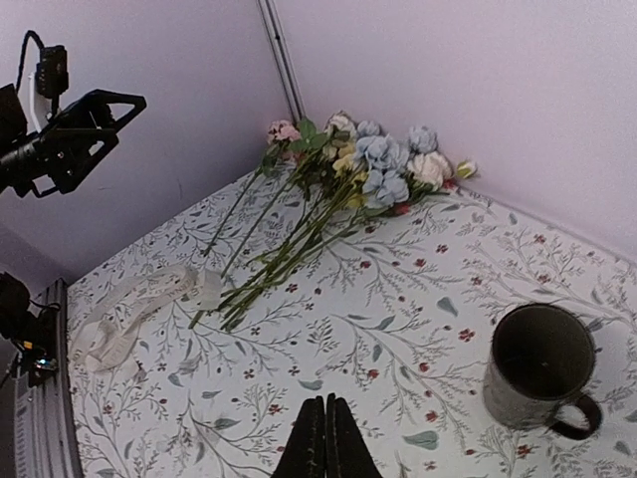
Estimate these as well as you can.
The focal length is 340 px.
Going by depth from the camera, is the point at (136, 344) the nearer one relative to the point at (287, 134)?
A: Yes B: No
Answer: A
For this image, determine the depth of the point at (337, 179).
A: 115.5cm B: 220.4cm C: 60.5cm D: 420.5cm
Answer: C
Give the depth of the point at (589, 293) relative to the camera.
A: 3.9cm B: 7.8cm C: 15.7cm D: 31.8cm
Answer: D
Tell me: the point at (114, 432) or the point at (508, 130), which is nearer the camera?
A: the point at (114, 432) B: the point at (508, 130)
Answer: A
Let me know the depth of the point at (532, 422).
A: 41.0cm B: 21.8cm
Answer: B
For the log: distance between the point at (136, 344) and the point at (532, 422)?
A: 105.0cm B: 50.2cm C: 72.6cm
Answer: B
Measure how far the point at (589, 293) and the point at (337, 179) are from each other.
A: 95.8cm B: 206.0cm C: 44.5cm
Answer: C
